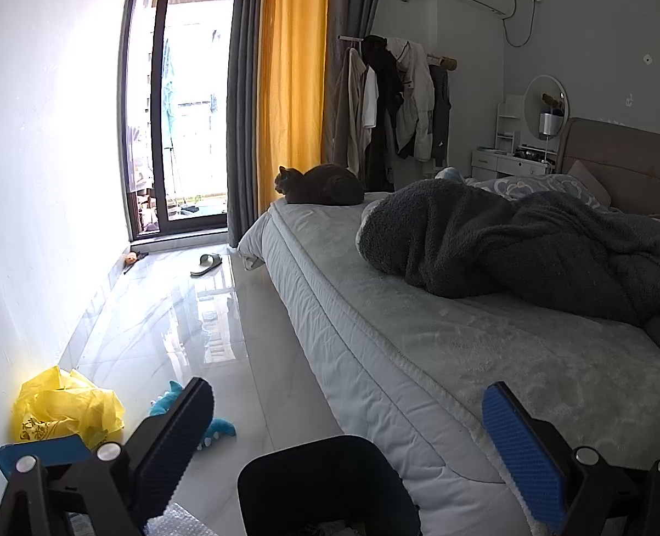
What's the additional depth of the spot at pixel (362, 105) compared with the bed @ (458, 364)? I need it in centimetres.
144.4
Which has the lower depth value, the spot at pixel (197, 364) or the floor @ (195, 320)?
spot at pixel (197, 364)
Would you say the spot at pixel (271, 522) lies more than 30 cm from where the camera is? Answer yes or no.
yes
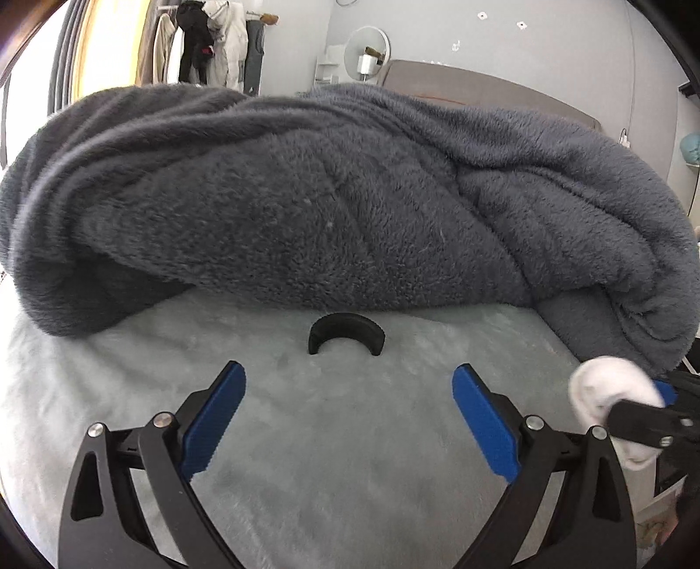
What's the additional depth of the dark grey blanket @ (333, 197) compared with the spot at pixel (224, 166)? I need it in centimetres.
3.4
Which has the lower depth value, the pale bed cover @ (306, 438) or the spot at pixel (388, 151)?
pale bed cover @ (306, 438)
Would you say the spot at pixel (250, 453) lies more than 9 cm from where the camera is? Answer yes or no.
yes
